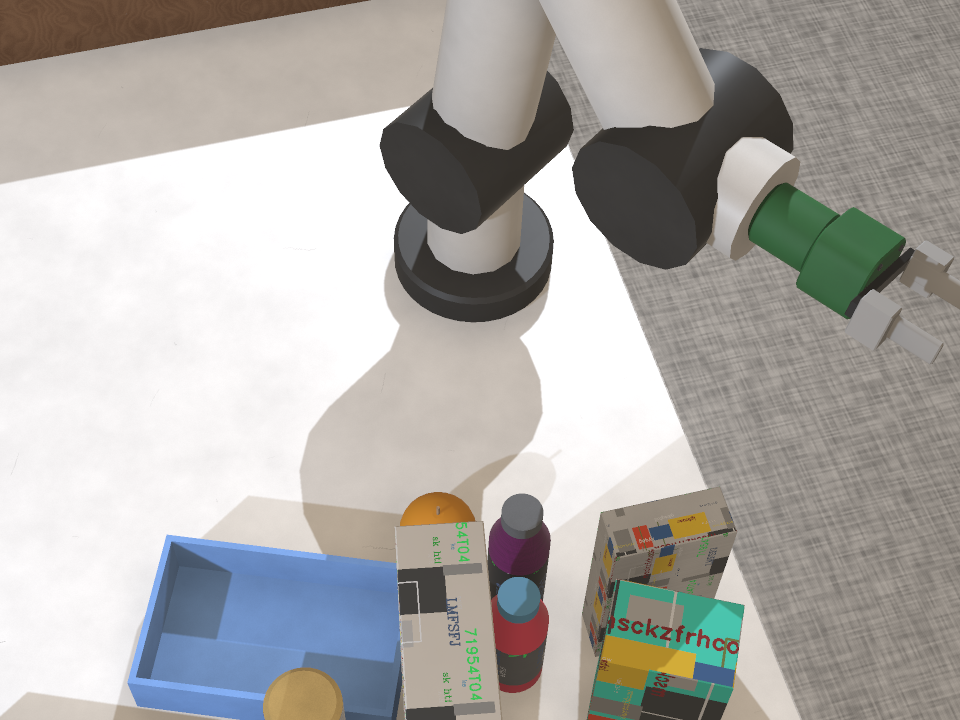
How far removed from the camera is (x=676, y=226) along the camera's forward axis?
1062mm

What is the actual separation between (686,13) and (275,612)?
4.949 feet

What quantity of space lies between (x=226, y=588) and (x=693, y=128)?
508mm

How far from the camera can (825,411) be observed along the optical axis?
2041 millimetres

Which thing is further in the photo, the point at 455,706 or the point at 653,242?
the point at 653,242

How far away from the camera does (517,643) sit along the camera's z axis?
1.112m

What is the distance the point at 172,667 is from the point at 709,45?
1.527 metres

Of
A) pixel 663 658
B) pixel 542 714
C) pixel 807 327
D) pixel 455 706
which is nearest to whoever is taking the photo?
pixel 455 706

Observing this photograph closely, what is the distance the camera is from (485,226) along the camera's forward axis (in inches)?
51.44

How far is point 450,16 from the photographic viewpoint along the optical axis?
1.124 meters

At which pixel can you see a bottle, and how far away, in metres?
(519, 634), 1.108 metres

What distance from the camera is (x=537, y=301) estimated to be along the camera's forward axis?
1.388 m

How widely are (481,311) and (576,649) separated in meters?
0.313

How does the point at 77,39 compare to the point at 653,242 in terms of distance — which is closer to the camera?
the point at 653,242

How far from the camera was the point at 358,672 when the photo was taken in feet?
3.899

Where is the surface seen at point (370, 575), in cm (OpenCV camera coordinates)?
(-8.4, 16.6, 120.4)

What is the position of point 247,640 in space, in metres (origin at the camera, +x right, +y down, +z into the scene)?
(-0.178, 0.215, 1.201)

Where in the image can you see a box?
[659,551]

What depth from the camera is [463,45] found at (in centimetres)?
112.7
